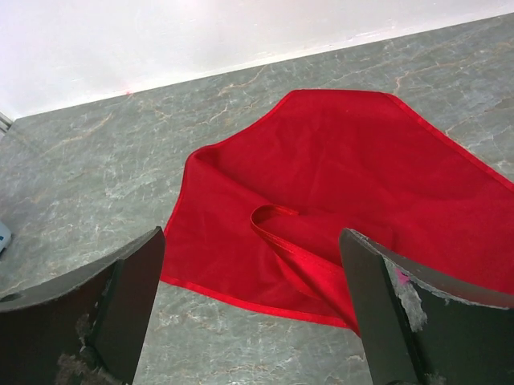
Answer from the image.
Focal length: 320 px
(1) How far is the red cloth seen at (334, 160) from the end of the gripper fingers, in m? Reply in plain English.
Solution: Measured at the fingertips, my distance to the red cloth seen at (334, 160) is 0.28 m.
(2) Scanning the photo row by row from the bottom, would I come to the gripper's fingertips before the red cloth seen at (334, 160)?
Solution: Yes.
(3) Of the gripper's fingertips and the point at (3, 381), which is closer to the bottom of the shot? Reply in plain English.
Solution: The point at (3, 381) is closer to the bottom edge than the gripper's fingertips.
